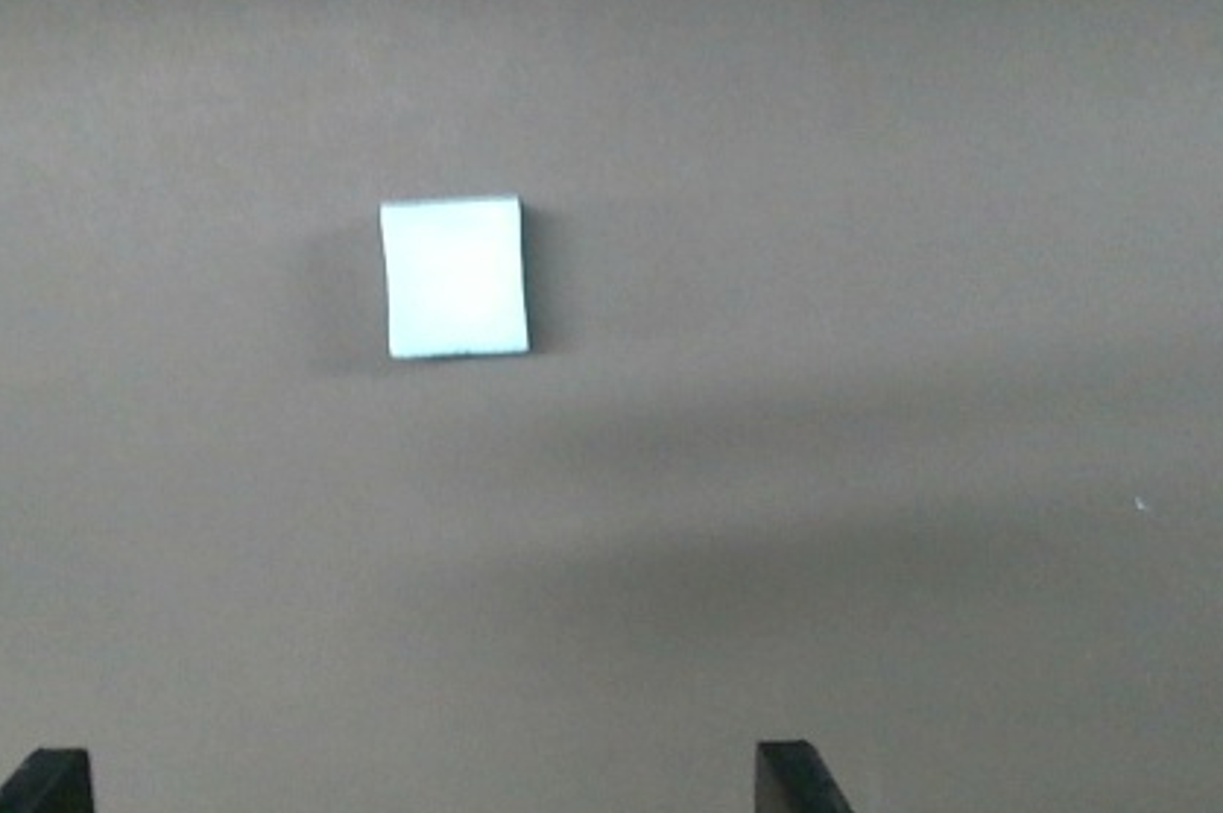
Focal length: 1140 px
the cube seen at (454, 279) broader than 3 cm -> yep
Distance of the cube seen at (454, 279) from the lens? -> 18.4 in
